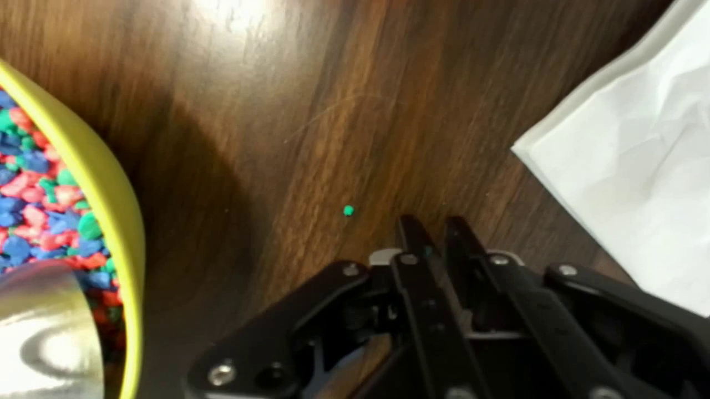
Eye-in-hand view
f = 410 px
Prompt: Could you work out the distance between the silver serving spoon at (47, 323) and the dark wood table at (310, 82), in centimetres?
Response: ~11.3 cm

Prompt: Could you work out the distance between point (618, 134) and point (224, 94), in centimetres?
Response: ~15.4 cm

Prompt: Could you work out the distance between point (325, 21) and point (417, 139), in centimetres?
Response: ~5.7 cm

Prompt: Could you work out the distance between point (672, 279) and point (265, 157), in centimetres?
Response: ~18.3 cm

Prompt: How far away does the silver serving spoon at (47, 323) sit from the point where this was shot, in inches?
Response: ~4.5 in

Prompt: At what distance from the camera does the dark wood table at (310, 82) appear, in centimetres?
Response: ~15.5 cm

